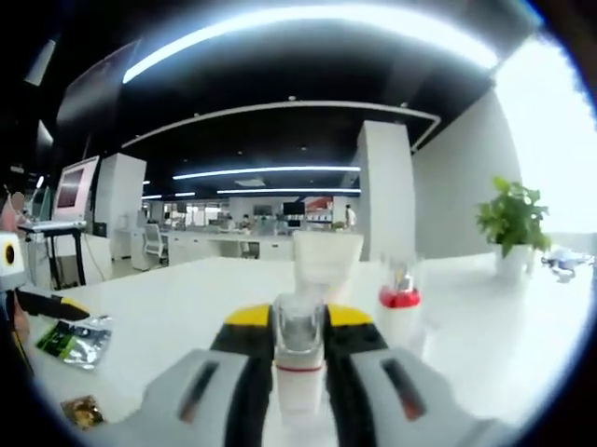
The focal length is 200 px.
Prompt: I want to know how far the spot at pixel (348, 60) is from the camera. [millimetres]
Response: ~1604 millimetres

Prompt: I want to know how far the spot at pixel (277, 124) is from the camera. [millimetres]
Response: ~3020 millimetres

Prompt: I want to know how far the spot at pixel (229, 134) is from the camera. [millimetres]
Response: ~3287 millimetres

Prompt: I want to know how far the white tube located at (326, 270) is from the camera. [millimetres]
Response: ~156 millimetres

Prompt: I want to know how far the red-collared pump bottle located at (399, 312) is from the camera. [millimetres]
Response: ~139 millimetres

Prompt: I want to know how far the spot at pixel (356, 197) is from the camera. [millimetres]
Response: ~4979 millimetres

